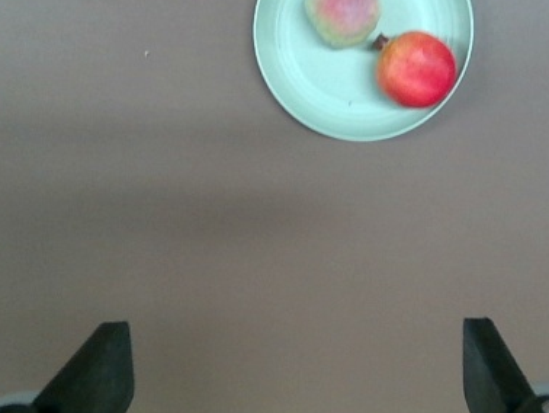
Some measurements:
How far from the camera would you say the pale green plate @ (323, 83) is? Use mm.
around 603 mm
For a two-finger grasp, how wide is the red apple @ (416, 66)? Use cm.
around 7.7 cm
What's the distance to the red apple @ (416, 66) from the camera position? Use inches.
around 21.0 in
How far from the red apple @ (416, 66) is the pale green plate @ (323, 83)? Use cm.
around 11.4 cm
